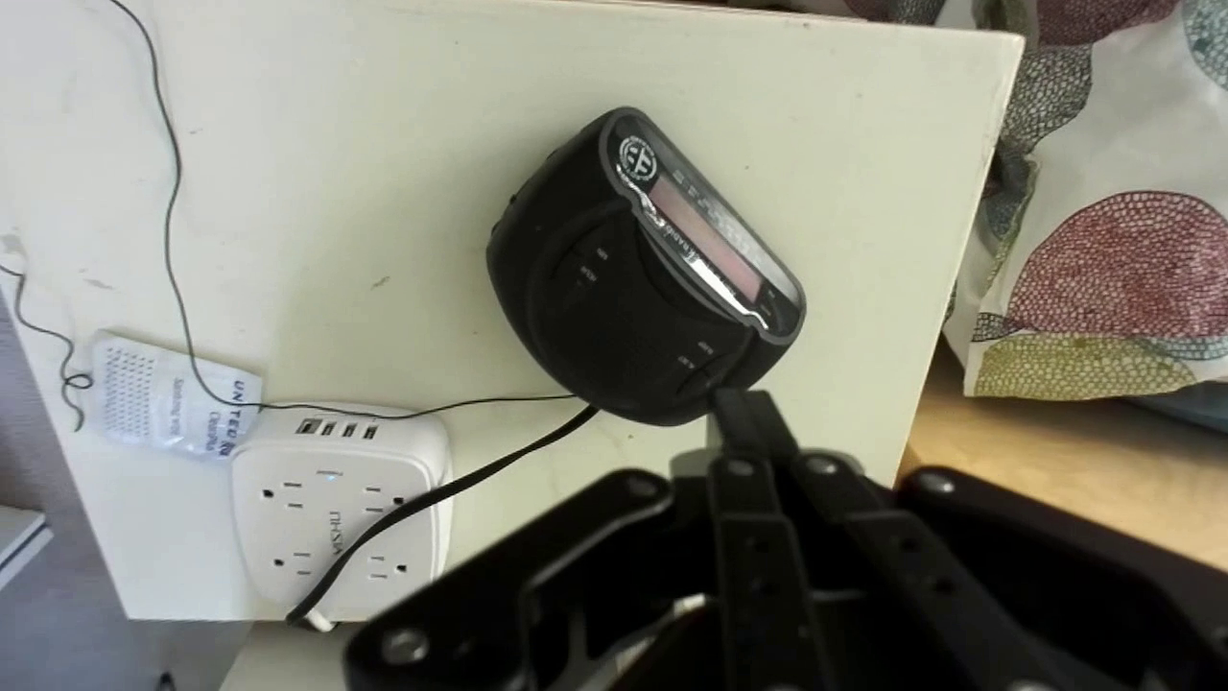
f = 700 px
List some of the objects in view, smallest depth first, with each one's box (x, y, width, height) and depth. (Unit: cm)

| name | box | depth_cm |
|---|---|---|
| black alarm clock | [487, 107, 319, 318] | 28.6 |
| white power strip | [232, 410, 220, 211] | 34.0 |
| white wipe packet | [87, 332, 175, 129] | 35.5 |

